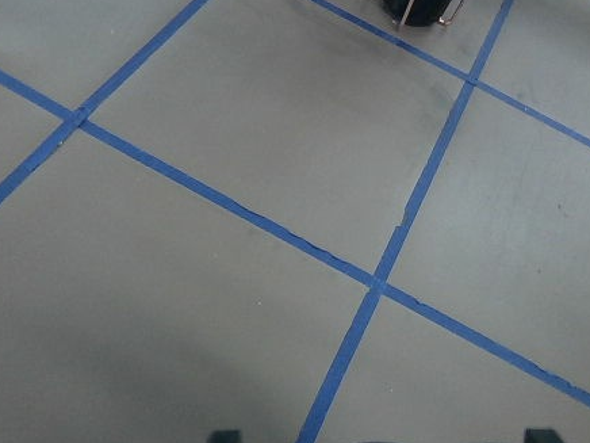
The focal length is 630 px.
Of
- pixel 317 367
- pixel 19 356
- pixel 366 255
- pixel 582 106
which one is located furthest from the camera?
pixel 582 106

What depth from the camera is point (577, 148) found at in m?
0.55

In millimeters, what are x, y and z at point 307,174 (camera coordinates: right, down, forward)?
(10, -35, 468)

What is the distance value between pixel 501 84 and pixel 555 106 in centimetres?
5.6

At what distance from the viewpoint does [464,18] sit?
61.8 cm

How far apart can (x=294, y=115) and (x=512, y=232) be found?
19.4 centimetres

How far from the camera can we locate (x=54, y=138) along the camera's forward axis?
17.26 inches

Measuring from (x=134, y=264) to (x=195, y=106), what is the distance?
14.2 cm

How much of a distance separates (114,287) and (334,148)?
0.20 meters

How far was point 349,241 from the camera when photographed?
17.45 inches

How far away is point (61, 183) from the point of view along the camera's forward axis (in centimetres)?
42.0

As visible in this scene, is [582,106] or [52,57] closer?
[52,57]

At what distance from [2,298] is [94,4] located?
0.26 meters

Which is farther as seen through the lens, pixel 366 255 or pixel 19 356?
pixel 366 255

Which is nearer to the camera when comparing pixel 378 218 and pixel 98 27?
pixel 378 218

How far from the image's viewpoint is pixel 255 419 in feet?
1.19

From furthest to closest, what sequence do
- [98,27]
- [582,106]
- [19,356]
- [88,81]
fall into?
[582,106] > [98,27] > [88,81] > [19,356]

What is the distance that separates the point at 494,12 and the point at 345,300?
0.38 metres

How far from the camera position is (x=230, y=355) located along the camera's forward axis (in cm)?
38.1

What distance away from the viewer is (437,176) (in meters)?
0.49

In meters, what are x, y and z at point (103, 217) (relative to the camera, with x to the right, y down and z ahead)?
(-0.123, -0.003, 0.414)

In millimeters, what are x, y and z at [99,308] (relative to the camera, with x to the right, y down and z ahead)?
(-116, 52, 380)

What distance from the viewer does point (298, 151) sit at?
1.569 ft
